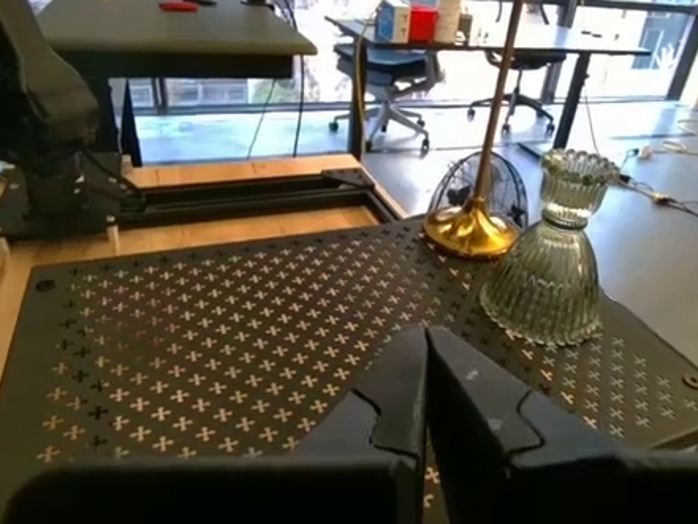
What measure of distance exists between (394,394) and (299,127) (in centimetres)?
344.8

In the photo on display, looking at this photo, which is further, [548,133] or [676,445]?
[548,133]

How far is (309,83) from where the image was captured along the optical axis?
3.483 m

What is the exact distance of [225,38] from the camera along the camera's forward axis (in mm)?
898

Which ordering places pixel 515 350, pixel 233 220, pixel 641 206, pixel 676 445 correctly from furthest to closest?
1. pixel 641 206
2. pixel 233 220
3. pixel 515 350
4. pixel 676 445

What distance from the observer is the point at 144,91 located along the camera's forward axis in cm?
347.9

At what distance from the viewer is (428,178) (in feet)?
9.685

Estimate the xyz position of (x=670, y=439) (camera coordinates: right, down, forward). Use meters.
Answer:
(0.142, 0.078, 0.216)

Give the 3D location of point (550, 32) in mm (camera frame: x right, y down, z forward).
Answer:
(1167, -1331, 2871)

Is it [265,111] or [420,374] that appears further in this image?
[265,111]

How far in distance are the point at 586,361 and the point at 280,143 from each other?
3.104 m

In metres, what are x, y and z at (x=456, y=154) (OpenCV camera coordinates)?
(0.717, -0.713, 3.344)

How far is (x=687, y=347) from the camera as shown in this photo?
1793mm

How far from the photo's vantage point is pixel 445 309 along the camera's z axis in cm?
29.0

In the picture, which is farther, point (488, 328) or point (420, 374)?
point (488, 328)

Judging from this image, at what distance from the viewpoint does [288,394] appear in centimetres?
23.2

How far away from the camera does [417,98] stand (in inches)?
141.53

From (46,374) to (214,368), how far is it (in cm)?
7.2

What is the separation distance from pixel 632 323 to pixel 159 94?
12.114ft

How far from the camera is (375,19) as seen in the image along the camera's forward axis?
89.06 inches

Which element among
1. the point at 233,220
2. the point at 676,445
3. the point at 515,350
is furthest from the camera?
the point at 233,220

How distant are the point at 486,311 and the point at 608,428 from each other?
9.1 cm
